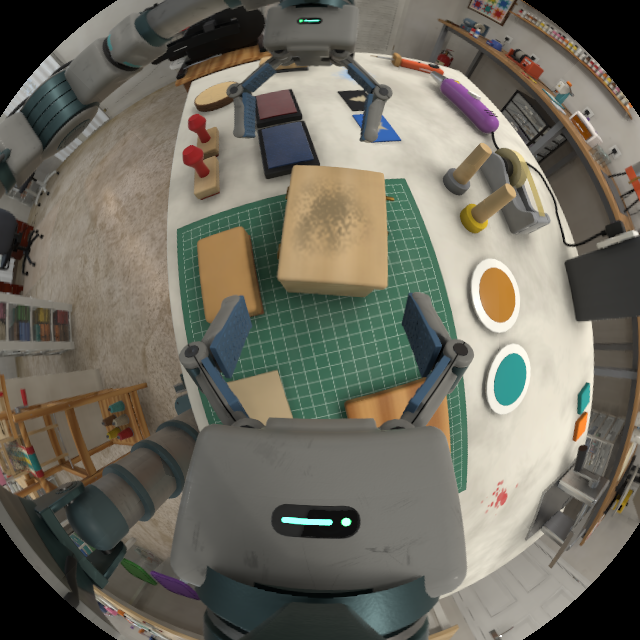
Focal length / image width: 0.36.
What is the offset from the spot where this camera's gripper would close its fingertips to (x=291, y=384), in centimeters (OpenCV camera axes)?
(-3.2, 7.2, 8.8)

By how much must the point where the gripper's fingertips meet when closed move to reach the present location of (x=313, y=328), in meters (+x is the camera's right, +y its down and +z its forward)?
(-0.010, 0.015, 0.092)

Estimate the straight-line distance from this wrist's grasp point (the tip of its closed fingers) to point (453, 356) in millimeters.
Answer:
77

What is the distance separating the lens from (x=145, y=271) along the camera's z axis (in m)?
1.102

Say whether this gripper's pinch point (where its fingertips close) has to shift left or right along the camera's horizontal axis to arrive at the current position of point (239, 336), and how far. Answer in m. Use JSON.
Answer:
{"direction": "left", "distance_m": 0.050}

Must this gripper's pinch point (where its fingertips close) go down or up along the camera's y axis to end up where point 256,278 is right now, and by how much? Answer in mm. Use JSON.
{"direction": "up", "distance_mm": 36}

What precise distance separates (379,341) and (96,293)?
1.911 metres

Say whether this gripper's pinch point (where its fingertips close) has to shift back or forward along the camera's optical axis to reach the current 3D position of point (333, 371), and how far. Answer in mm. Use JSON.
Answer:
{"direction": "forward", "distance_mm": 89}

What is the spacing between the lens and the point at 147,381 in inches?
41.70

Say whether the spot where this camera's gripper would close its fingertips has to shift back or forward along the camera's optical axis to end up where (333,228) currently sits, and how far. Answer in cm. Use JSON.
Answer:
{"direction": "forward", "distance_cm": 3.5}

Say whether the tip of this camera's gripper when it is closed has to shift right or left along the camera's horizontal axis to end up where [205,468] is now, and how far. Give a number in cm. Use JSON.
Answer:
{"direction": "left", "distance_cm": 3.2}

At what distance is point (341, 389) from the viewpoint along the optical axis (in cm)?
22.5

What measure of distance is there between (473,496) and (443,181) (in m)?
0.466

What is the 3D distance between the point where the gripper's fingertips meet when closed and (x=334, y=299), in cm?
9.6

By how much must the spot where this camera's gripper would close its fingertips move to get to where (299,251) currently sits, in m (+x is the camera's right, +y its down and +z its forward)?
(-0.019, -0.046, 0.034)

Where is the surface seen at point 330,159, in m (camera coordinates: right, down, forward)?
(0.014, -0.208, 0.245)

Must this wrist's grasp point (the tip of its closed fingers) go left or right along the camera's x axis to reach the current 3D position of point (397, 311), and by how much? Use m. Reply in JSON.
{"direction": "right", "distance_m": 0.078}

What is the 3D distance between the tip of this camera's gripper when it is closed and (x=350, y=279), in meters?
0.045

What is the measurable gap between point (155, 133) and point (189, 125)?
2209 mm

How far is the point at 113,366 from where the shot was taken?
3.475ft
